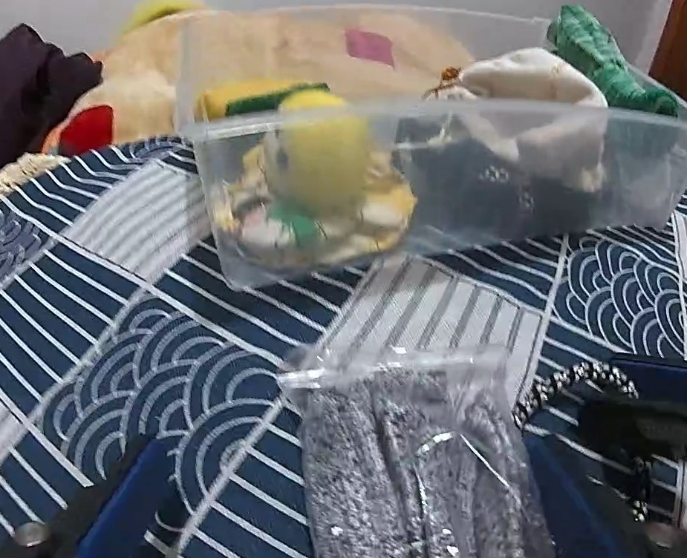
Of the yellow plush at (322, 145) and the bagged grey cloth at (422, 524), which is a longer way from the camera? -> The yellow plush
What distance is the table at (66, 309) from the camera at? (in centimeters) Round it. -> 17 cm
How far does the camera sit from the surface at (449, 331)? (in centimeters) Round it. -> 17 cm
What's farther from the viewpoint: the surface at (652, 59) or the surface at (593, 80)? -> The surface at (652, 59)
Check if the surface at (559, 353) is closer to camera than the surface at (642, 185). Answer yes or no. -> Yes
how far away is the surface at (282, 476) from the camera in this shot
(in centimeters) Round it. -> 13 cm
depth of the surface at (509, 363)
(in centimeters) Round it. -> 16 cm
